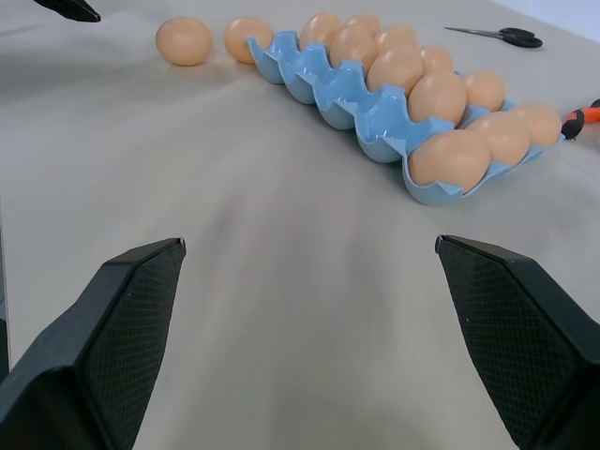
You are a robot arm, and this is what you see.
Measured from the camera, the point at x=428, y=58 is 30.5 cm away.
The camera's distance to the point at x=239, y=298 comes out to 18.0 cm.
Along the camera's viewing axis, the point at x=462, y=209 is 24.4 cm out.
Taking depth into account, the point at x=547, y=428 and the point at x=462, y=209 are 20.0 cm apart.
